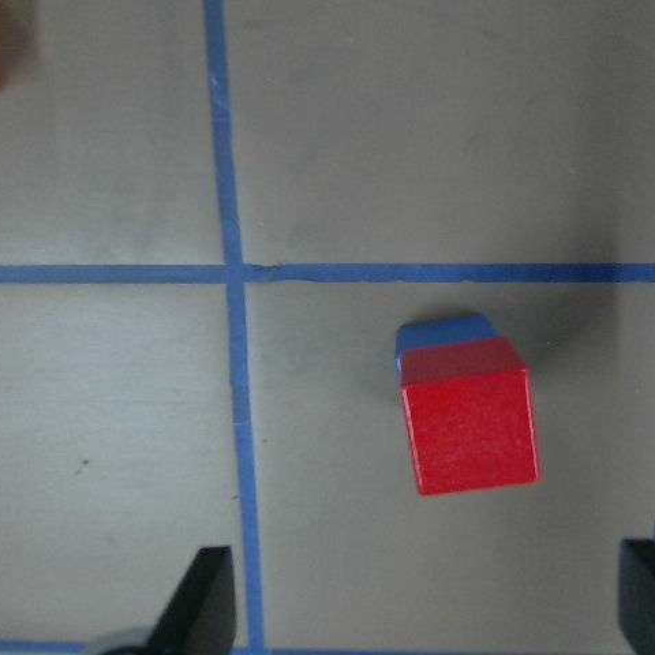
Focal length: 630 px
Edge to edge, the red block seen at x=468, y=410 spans 49mm.
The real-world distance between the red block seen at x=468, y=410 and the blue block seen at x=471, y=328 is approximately 71mm.
